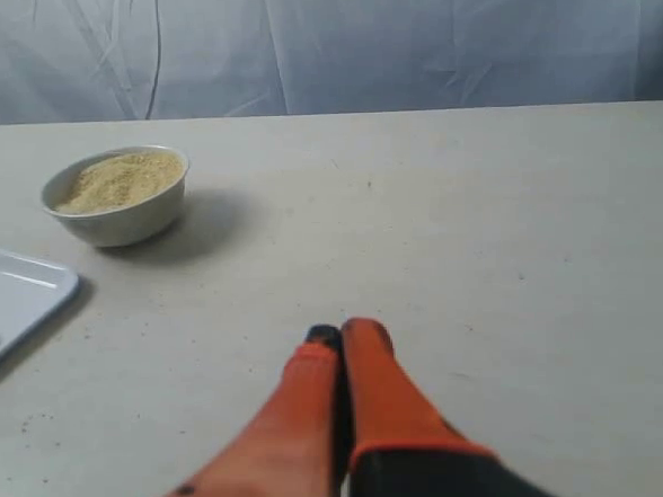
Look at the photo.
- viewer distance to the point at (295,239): 18.6 inches
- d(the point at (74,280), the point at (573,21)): 24.6 inches
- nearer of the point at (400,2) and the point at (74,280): The point at (74,280)
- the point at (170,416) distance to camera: 13.4 inches
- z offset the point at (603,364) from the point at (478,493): 10.7 inches
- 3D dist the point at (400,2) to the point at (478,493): 28.4 inches
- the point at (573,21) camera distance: 26.3 inches
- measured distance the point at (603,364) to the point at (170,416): 10.2 inches
